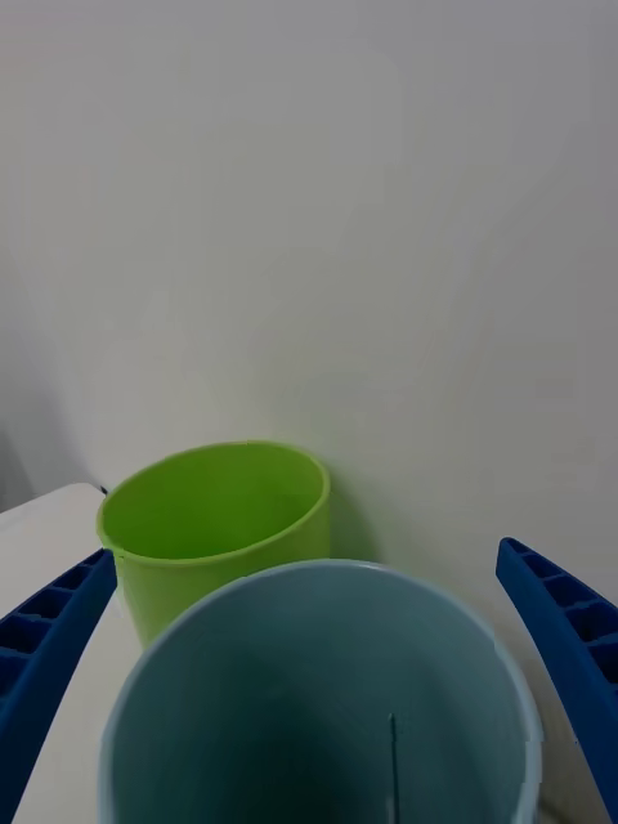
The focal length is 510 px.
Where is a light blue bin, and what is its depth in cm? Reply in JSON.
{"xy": [322, 694], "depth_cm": 28.9}
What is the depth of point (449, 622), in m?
0.239
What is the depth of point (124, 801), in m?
0.179
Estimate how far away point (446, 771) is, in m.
0.255
